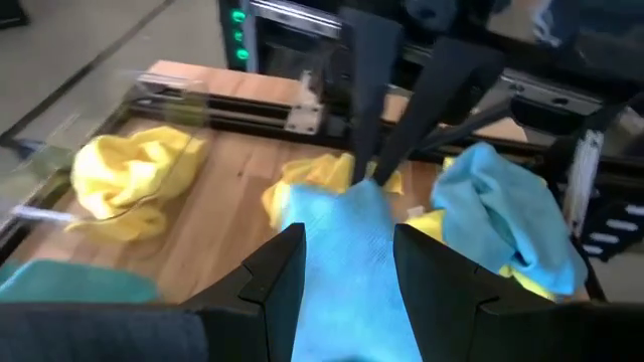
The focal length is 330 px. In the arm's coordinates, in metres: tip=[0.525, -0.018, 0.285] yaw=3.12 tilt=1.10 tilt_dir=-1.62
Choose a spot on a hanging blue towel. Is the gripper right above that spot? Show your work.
Hanging blue towel: at (346, 250)
Spot straight below the gripper: (349, 263)
Error right in the image ≈ -0.001 m
Error up in the image ≈ 0.004 m
Image right, in the arm's axes = (cos(yaw), sin(yaw)) = (cos(3.12), sin(3.12)) = (-1.000, 0.022)
Image up, in the arm's axes = (-sin(yaw), cos(yaw)) = (-0.022, -1.000)
Move = error right × image right + error up × image up = -0.001 × (-1.000, 0.022) + 0.004 × (-0.022, -1.000) = (0.001, -0.004) m
Goal = tip + move = (0.525, -0.018) + (0.001, -0.004) = (0.526, -0.022) m
Length of the move = √(0.001² + (-0.004)²) = 0.004 m
Lined up (within 0.02 m)? 0.004 < 0.02, so yes
